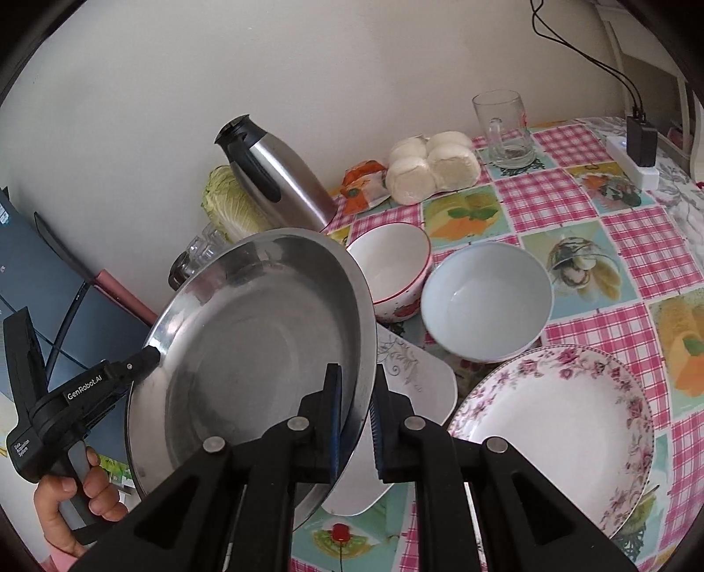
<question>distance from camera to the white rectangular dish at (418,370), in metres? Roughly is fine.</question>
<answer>0.23 metres</answer>
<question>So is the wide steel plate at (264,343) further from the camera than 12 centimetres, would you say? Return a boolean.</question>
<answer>true</answer>
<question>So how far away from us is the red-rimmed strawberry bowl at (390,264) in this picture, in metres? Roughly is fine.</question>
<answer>0.33 metres</answer>
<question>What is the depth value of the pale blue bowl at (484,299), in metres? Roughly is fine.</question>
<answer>0.23 metres</answer>
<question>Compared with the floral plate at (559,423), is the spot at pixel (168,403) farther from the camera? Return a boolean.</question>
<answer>true</answer>
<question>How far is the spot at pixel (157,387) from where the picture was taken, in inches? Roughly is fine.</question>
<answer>7 inches</answer>
